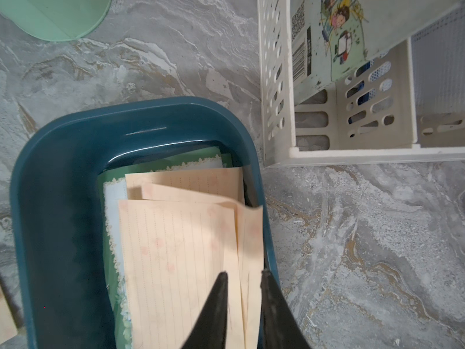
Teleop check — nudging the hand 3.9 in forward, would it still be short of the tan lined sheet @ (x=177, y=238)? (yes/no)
no
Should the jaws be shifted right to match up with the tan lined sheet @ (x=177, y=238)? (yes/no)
no
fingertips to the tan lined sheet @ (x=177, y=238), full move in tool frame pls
left: 2.3 in, down: 1.2 in, forward: 2.4 in
